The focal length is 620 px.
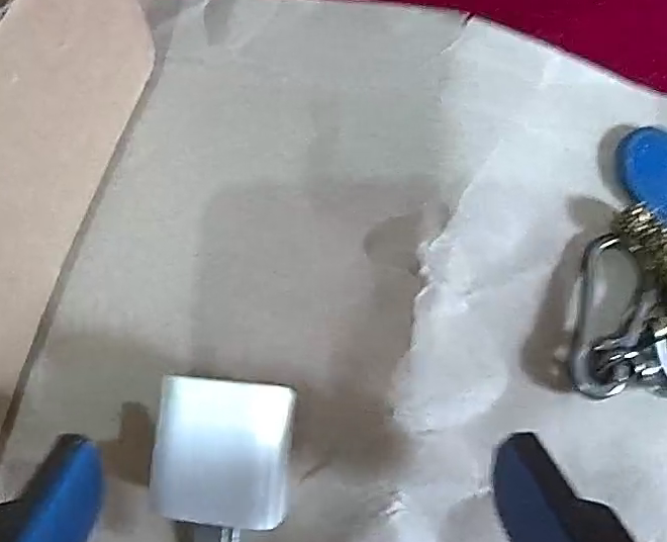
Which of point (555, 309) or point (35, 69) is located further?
point (555, 309)

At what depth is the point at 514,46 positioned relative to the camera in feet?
0.553

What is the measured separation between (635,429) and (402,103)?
0.106 m

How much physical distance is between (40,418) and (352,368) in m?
0.080

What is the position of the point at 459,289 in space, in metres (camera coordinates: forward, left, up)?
(0.152, -0.031, -0.005)

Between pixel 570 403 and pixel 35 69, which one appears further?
pixel 570 403

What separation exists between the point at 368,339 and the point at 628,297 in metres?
0.070

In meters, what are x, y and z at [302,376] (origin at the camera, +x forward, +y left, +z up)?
(0.146, 0.007, -0.025)

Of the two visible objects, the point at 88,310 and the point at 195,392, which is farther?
the point at 88,310

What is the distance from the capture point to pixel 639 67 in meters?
0.177

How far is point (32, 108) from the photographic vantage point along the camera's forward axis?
0.383ft

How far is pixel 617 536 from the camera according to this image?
7.8 centimetres

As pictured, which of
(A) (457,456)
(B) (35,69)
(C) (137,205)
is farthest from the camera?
(C) (137,205)

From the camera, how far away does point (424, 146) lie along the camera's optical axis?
163 mm

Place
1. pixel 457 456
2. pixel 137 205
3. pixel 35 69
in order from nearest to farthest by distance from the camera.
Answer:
1. pixel 35 69
2. pixel 457 456
3. pixel 137 205

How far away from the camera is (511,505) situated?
102 mm

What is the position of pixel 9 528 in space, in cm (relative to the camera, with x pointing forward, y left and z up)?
(7.7, 4.8, -3.8)

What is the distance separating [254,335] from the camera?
5.88 inches

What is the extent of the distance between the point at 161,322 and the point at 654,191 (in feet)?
0.453

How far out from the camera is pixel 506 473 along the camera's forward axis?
10.7cm

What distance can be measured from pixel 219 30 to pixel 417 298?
0.329 feet

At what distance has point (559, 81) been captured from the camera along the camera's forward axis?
168 mm

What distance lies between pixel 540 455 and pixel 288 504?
0.061m
